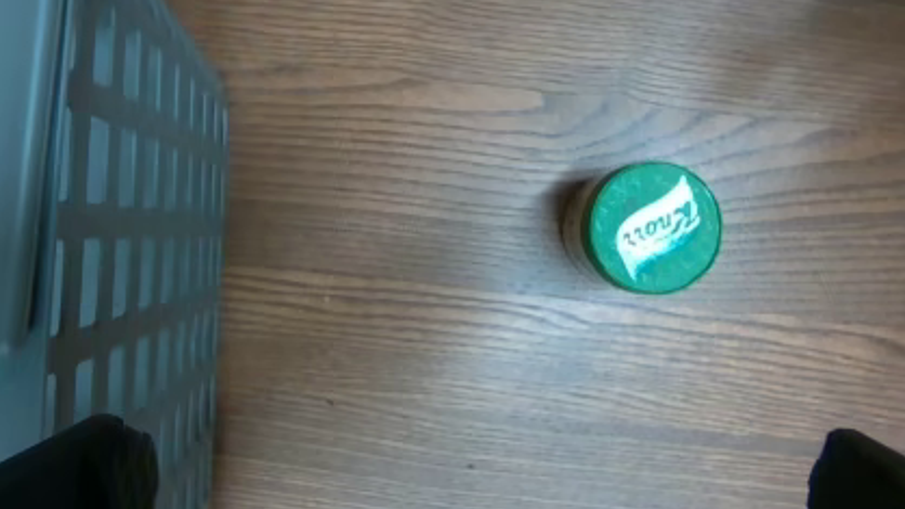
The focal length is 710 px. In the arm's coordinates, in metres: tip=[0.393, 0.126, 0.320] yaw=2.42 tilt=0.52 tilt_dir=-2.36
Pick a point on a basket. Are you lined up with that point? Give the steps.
Basket: at (3, 102)
Spot straight below the gripper: (448, 299)
Error right in the image ≈ -0.098 m
Error up in the image ≈ 0.058 m
Image right, in the arm's axes = (cos(yaw), sin(yaw)) = (cos(2.42), sin(2.42)) = (-0.751, 0.661)
Image up, in the arm's axes = (-sin(yaw), cos(yaw)) = (-0.661, -0.751)
Move = error right × image right + error up × image up = -0.098 × (-0.751, 0.661) + 0.058 × (-0.661, -0.751) = (0.035, -0.108) m
Goal = tip + move = (0.393, 0.126) + (0.035, -0.108) = (0.428, 0.018) m
Distance to move = √(0.035² + (-0.108)²) = 0.114 m
Lined up (within 0.02 m)? 0.114 ≥ 0.02, so no
